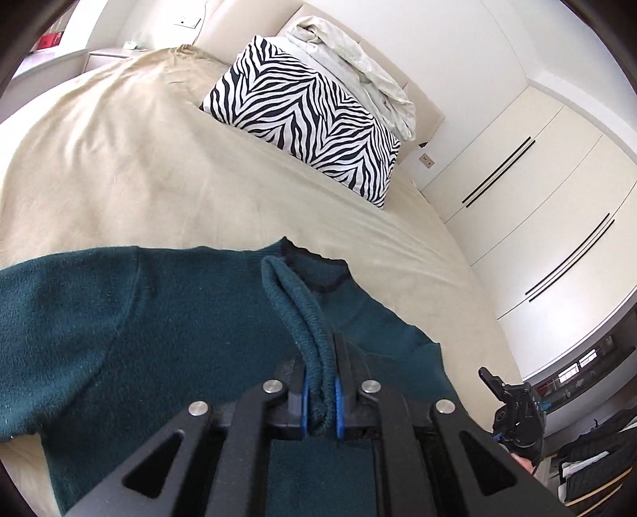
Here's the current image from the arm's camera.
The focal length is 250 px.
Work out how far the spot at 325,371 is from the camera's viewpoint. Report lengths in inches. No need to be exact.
It's roughly 4 in from the lens.

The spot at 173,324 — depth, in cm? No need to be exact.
Maybe 16 cm.

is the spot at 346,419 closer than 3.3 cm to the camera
no

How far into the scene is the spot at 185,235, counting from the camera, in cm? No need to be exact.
Close to 22 cm.

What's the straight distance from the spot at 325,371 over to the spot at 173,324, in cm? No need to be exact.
Around 13 cm, point to point.

